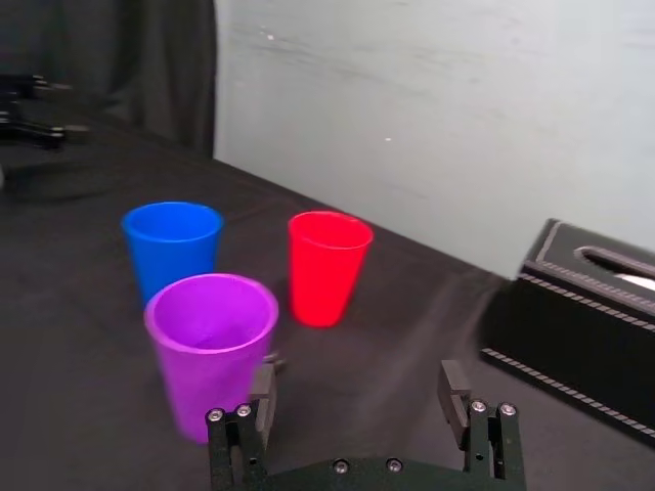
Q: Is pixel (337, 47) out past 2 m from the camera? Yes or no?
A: no
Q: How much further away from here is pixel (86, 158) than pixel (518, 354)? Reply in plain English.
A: Along the depth axis, pixel (86, 158) lies beyond pixel (518, 354) by 0.261 m.
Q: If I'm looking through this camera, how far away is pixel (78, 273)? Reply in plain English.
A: Pixel (78, 273) is at a depth of 0.345 m.
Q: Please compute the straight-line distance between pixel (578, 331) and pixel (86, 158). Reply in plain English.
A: The vector from pixel (578, 331) to pixel (86, 158) has a length of 0.630 m.
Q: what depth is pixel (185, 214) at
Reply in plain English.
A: From the viewpoint of this photo, pixel (185, 214) is 0.313 m away.
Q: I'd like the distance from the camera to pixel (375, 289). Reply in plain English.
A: The camera is separated from pixel (375, 289) by 0.400 m.
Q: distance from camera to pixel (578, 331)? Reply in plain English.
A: Pixel (578, 331) is at a depth of 0.281 m.
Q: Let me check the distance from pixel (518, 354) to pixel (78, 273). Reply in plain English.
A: Pixel (78, 273) lies at a distance from pixel (518, 354) of about 0.370 m.
